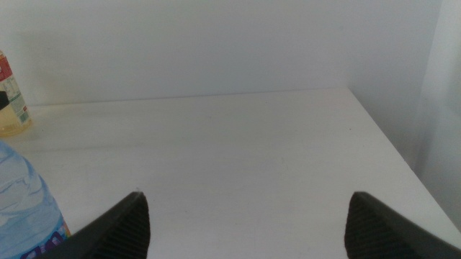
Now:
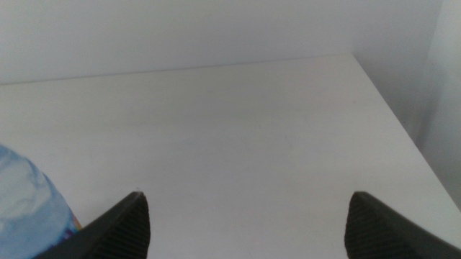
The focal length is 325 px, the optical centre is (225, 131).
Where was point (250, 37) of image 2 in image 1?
[249, 67]
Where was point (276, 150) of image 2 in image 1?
[273, 171]
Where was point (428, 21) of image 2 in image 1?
[421, 57]
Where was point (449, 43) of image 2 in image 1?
[441, 78]
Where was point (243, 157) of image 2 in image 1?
[240, 177]
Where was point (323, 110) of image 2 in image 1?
[319, 136]
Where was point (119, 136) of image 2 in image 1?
[117, 155]
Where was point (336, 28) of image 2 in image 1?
[331, 61]
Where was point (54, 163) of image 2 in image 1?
[50, 178]
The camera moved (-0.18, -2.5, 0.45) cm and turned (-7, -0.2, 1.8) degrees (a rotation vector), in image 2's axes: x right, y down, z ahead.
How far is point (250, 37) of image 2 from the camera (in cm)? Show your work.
Same point in image 1: (249, 67)
Lens distortion: small
Corrected for the turn = (249, 67) rotated by (7, 0.2, -1.8) degrees = (248, 24)
Shift in y = 24 − 37 = -13 px
Pixels from centre = 24 − 131 = -107 px
Depth = (focal length × move down − pixels from centre × move ahead) / shift = (325 × (-2.5) − (-107) × 0.45) / (-13) = (-812.5 − (-48.15)) / (-13) = -764.35 / (-13) = 58.8 cm
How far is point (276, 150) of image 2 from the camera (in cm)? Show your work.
Same point in image 1: (273, 171)
Lens distortion: small
Corrected for the turn = (273, 171) rotated by (7, 0.2, -1.8) degrees = (274, 130)
Shift in y = 130 − 150 = -20 px
Pixels from centre = 130 − 131 = -1 px
Depth = (focal length × move down − pixels from centre × move ahead) / shift = (325 × (-2.5) − (-1) × 0.45) / (-20) = (-812.5 − (-0.45)) / (-20) = -812.05 / (-20) = 40.6 cm
